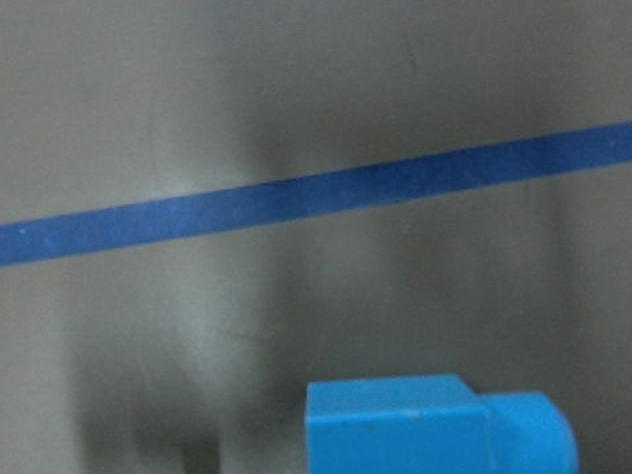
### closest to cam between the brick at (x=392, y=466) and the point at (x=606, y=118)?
the brick at (x=392, y=466)

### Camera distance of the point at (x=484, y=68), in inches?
6.0in

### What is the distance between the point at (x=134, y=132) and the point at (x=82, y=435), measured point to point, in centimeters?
7.5cm

